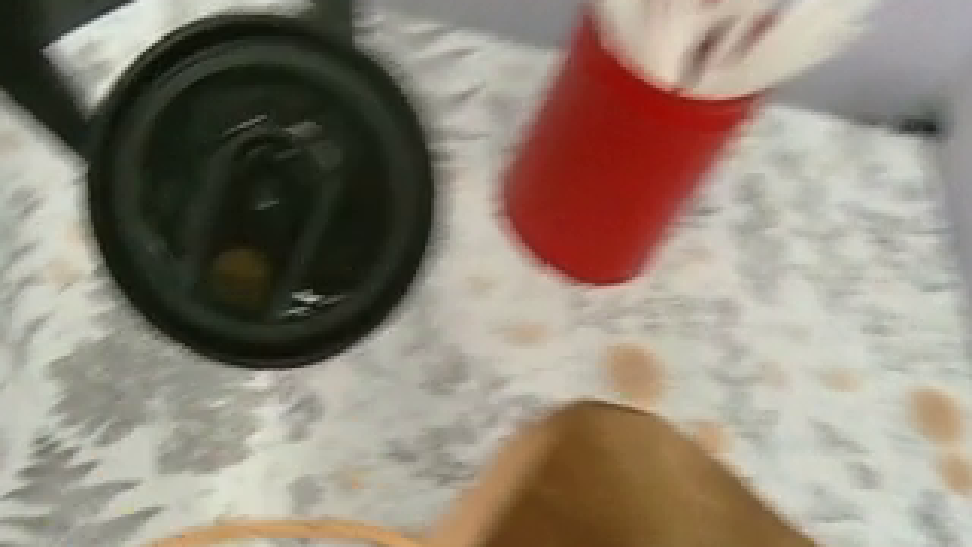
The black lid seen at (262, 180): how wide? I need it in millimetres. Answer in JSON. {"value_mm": 83}
